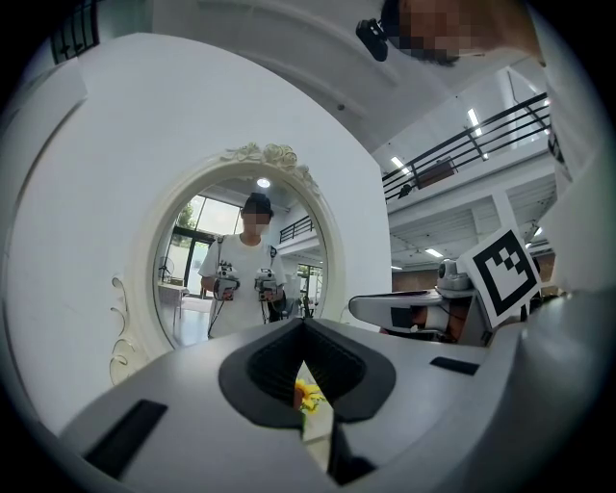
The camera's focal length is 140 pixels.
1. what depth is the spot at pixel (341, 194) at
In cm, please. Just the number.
55.5
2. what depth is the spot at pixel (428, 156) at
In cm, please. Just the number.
230.7
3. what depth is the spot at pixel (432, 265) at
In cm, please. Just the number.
420.3
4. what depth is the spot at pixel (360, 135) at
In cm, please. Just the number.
353.6
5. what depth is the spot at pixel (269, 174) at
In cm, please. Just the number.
38.8
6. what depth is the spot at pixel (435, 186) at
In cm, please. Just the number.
183.6
